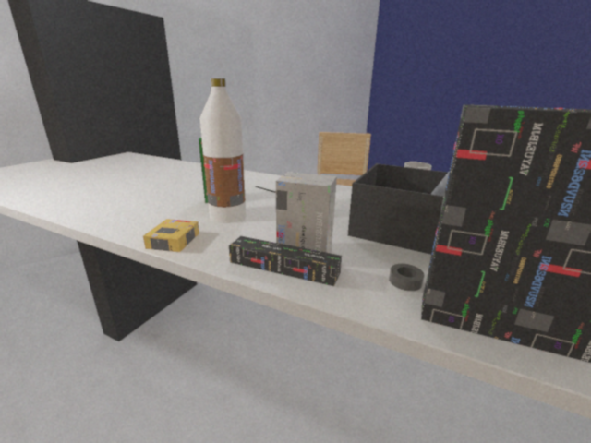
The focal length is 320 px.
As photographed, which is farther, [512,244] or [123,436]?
[123,436]

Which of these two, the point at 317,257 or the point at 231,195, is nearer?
the point at 317,257

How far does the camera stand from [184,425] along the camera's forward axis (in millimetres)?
1233

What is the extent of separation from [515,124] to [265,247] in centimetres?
39.4

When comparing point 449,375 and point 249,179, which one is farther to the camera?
point 449,375

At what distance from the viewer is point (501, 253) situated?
1.245 ft

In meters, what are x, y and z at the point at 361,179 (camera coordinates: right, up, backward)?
(0.143, 0.091, -0.693)

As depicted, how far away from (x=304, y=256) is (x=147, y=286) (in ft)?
4.76

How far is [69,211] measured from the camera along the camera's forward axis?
79.9 centimetres

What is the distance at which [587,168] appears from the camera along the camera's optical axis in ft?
1.05

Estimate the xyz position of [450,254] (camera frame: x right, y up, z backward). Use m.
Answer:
(0.195, -0.041, -0.403)

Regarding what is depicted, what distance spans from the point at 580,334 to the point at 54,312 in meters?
2.27

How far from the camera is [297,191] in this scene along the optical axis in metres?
0.54

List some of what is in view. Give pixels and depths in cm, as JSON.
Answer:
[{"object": "box", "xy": [286, 259], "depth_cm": 53.8}]

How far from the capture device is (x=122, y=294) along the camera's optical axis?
1580mm

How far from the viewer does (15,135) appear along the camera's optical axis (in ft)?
6.62

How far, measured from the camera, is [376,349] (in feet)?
5.27

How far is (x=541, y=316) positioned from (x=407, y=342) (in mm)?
161
